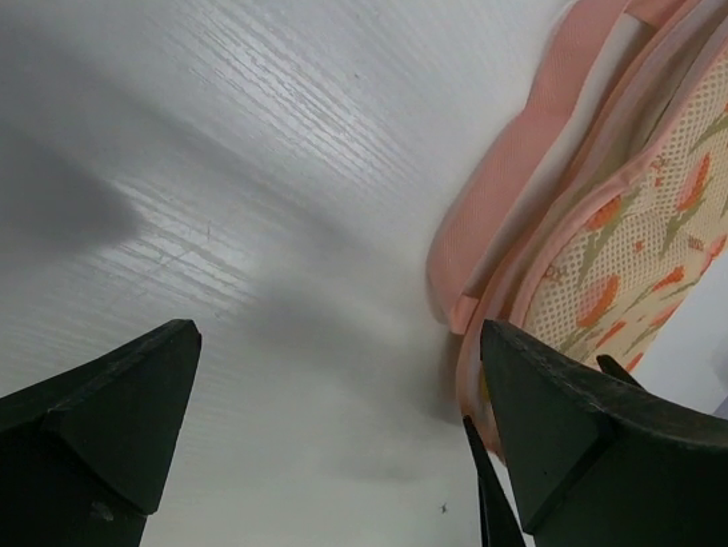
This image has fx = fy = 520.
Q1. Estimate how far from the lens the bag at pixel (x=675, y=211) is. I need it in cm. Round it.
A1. 26 cm

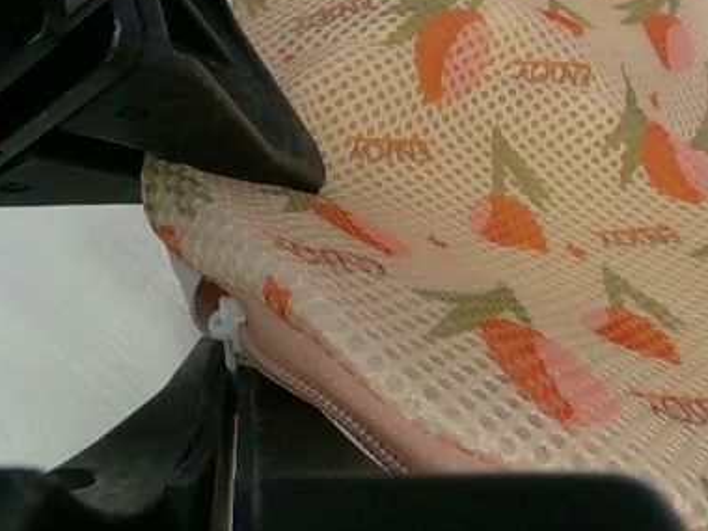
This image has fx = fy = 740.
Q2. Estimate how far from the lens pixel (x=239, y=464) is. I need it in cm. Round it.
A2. 8 cm

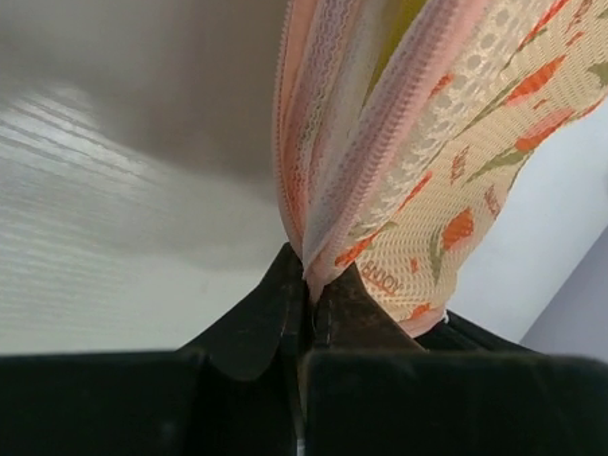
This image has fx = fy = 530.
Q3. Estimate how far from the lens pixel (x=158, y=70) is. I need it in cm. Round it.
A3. 16 cm

